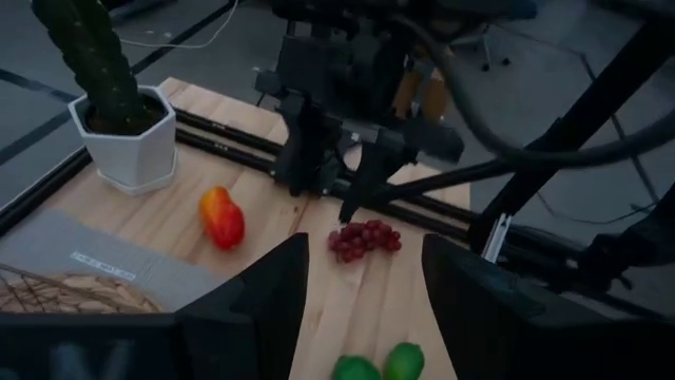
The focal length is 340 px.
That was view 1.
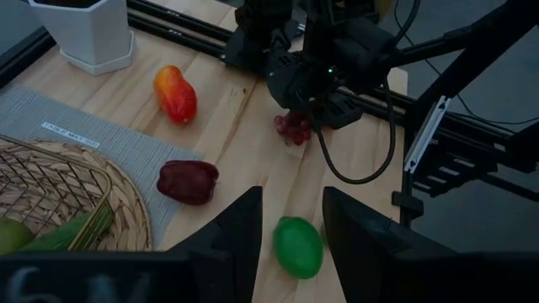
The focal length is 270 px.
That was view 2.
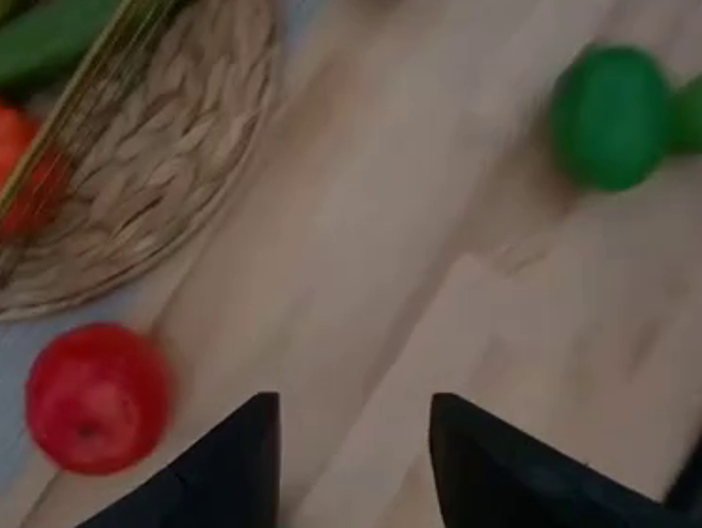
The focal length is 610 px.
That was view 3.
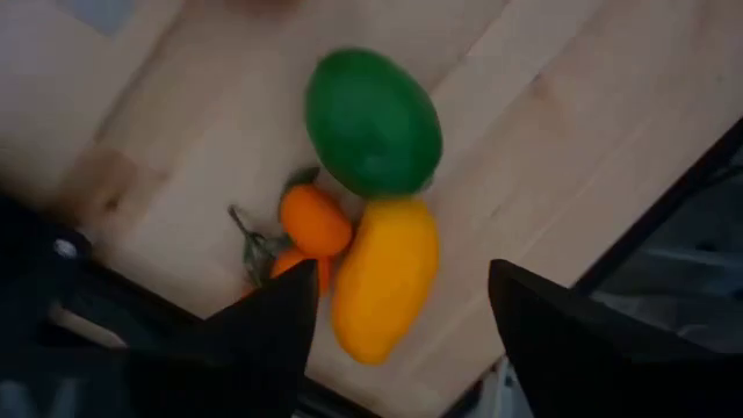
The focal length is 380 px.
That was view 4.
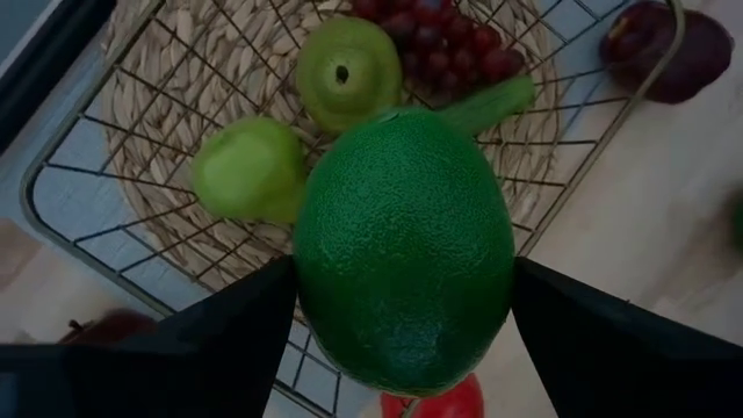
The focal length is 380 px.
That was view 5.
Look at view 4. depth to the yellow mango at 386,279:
227mm.
